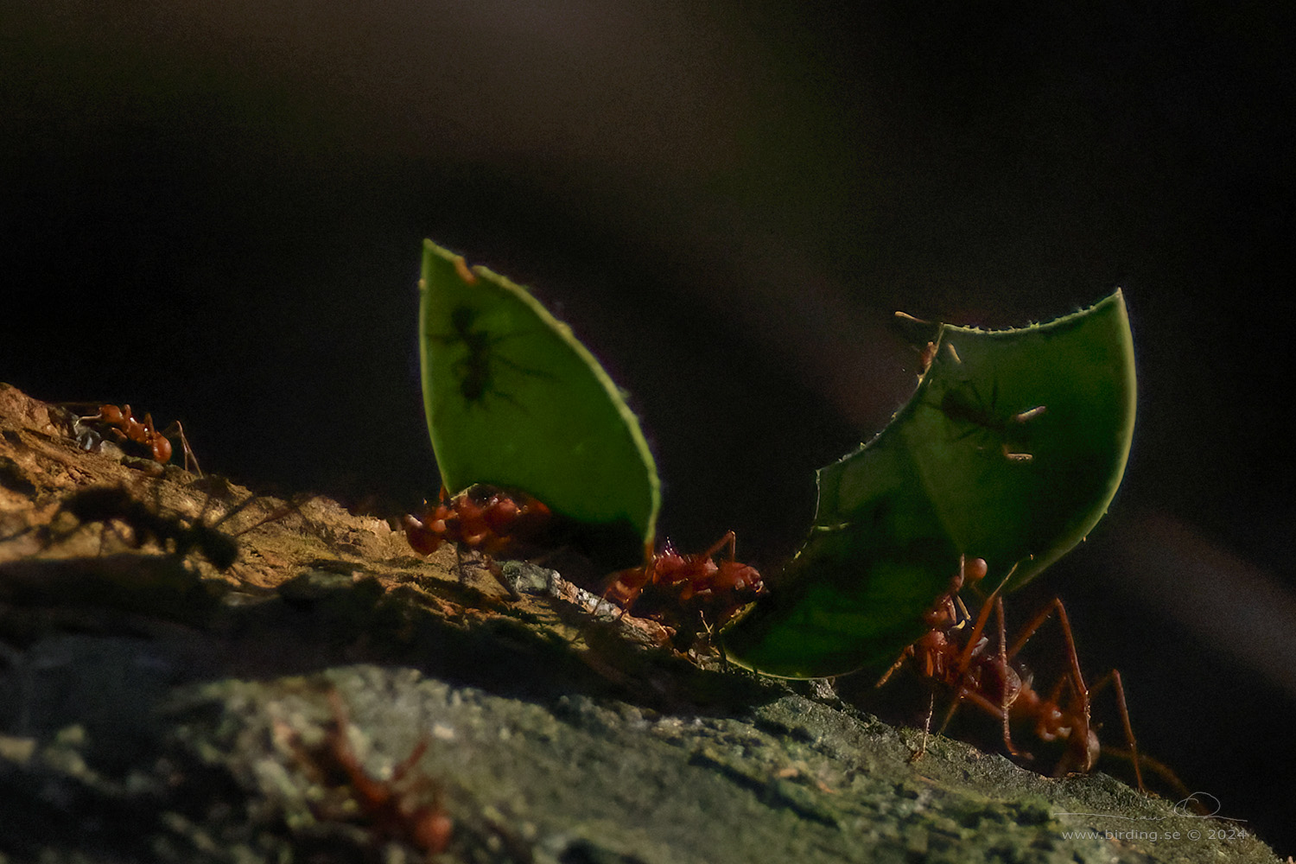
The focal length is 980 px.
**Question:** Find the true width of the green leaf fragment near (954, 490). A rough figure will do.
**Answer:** 7 mm

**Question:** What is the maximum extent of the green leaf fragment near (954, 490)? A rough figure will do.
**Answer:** 18 mm

